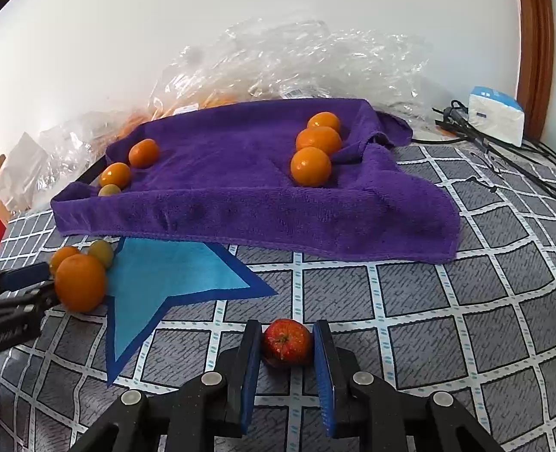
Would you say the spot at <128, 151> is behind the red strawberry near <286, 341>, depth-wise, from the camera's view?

yes

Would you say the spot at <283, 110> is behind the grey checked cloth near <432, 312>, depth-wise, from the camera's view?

yes

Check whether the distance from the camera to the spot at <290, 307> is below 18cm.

yes

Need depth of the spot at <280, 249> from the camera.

The depth is 16.3cm.

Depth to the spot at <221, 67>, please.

It's 37.5cm away.

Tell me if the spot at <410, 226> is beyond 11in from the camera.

no

